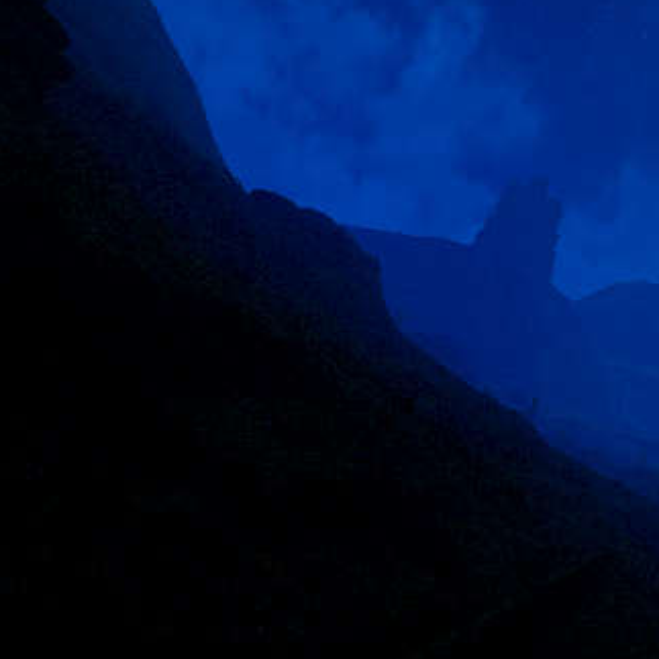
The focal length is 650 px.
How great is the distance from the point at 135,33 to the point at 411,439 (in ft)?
166

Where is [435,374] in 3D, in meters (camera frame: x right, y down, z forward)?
(6.45, 2.80, 40.76)

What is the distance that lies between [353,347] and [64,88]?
16789 millimetres

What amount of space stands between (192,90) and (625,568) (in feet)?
208

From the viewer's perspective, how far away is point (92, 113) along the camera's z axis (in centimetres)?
2819

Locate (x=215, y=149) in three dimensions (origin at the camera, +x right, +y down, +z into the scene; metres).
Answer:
(-11.45, -17.74, 64.57)

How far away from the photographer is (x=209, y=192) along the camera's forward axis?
113ft

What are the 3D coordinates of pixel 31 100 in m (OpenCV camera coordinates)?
(-7.25, -5.54, 15.57)

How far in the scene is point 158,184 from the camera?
2910 centimetres

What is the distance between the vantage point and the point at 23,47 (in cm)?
1550

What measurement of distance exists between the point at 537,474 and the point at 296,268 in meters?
18.7

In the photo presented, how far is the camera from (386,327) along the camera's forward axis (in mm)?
42289

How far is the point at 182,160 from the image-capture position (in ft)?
115

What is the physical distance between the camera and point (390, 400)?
19.4 meters

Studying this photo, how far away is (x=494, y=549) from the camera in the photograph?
13.9 metres

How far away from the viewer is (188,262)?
1444 cm
